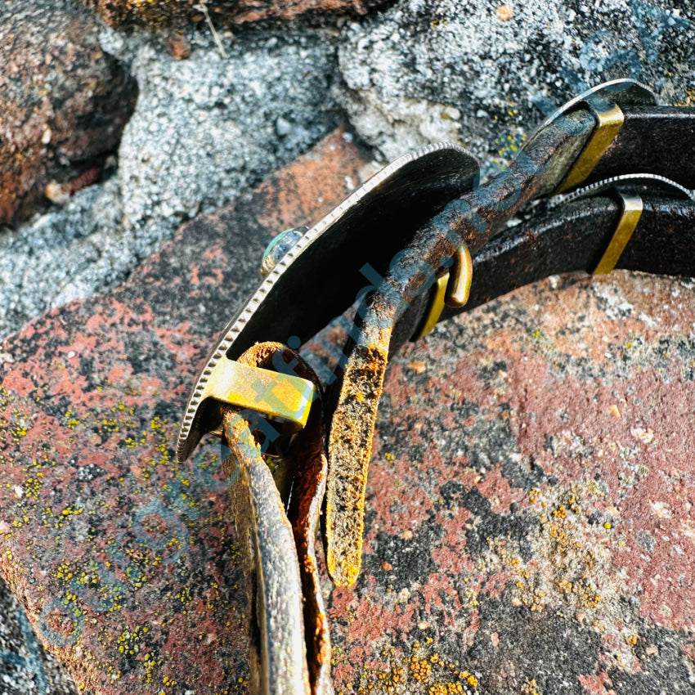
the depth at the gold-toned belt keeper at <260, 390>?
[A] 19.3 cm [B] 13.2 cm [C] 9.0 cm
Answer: A
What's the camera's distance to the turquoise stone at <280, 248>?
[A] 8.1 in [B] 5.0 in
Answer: A
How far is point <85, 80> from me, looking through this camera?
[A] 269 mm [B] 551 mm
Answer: A
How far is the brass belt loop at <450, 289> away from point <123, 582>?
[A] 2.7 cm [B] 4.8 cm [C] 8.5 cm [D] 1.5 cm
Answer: C
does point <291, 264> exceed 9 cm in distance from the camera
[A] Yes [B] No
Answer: A
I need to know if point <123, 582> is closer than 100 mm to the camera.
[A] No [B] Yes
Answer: A
